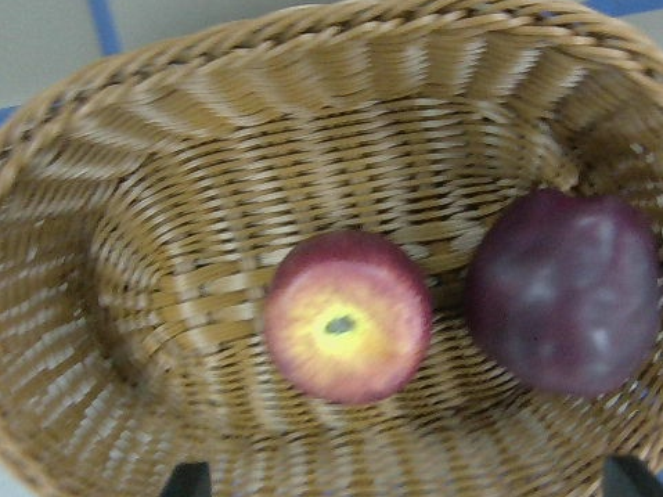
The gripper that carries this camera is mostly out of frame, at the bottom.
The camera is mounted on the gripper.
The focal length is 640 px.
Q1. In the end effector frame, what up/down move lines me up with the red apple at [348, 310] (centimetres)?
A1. up 2.0 centimetres

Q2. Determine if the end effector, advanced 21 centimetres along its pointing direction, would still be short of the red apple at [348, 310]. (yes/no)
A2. no

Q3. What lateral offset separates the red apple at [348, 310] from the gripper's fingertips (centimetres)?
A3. left 1.5 centimetres

